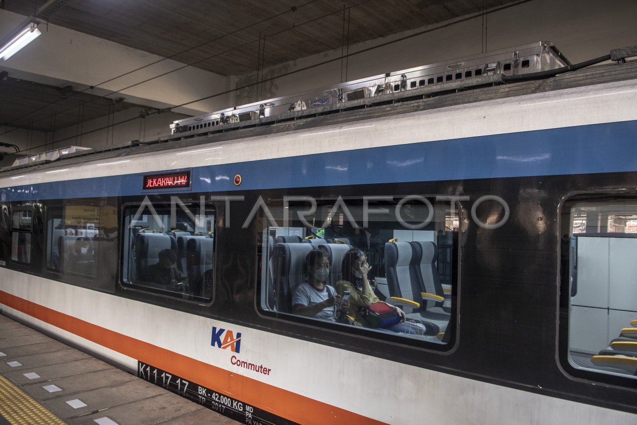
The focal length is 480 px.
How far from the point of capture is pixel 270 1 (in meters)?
7.71

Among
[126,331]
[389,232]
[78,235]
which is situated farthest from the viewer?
[78,235]

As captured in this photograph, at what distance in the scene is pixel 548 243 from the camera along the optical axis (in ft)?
7.08

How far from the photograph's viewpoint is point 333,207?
2992mm

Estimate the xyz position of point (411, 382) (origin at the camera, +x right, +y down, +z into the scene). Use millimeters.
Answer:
(489, 899, 2529)

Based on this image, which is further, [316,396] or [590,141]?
[316,396]

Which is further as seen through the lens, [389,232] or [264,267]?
[264,267]

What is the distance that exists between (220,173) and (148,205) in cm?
116

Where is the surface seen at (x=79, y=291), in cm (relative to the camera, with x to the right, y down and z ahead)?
(-277, 92, 555)

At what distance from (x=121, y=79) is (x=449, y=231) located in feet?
32.3

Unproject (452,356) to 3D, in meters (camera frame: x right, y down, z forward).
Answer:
(0.67, 0.72, 2.39)

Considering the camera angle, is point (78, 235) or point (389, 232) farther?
point (78, 235)

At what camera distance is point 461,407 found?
7.66 feet

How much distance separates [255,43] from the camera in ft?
31.9

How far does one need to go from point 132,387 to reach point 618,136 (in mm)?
4231

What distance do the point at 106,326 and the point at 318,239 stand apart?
3189mm

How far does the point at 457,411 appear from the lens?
2340 mm

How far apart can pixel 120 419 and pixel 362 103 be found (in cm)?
302

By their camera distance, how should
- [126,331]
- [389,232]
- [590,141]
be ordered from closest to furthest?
[590,141]
[389,232]
[126,331]

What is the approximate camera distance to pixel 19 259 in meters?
7.21

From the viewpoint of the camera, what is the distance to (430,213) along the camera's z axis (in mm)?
2553

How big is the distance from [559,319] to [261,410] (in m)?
2.15

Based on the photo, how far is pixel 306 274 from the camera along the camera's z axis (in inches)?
126
